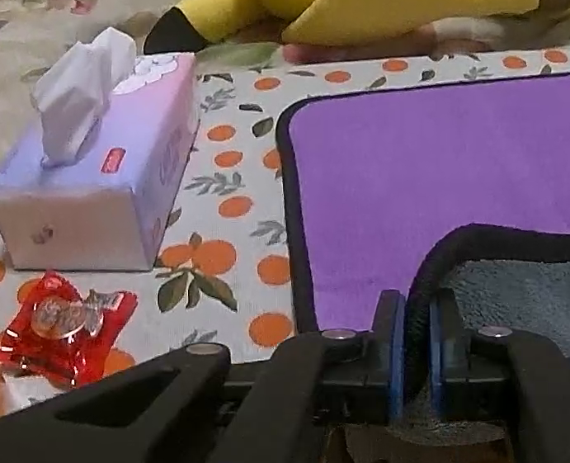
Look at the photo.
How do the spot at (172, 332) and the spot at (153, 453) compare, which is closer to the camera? Should be the spot at (153, 453).
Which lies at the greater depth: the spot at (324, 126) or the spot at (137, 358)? Probably the spot at (324, 126).
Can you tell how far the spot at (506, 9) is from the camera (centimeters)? That's 50.4 centimetres.
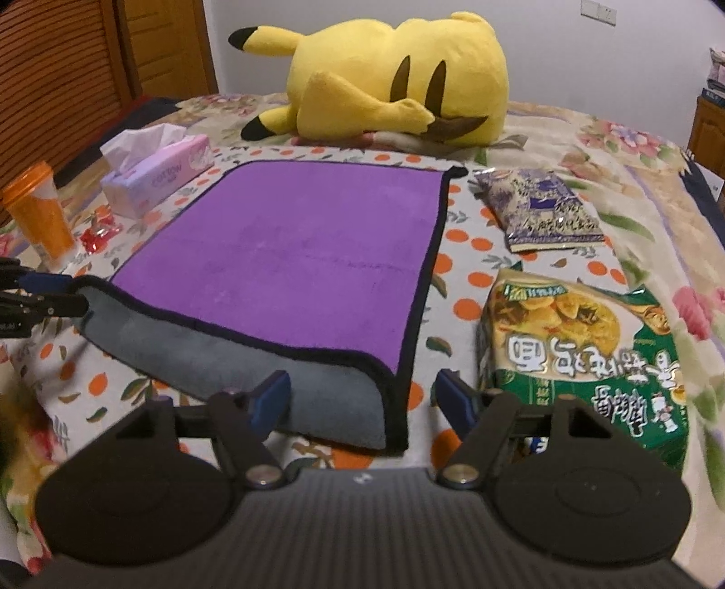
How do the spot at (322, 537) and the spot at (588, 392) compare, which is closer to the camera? Should be the spot at (322, 537).
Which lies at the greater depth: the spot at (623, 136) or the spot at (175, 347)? Probably the spot at (623, 136).
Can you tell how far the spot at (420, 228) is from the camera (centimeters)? That's 29.6 centimetres.
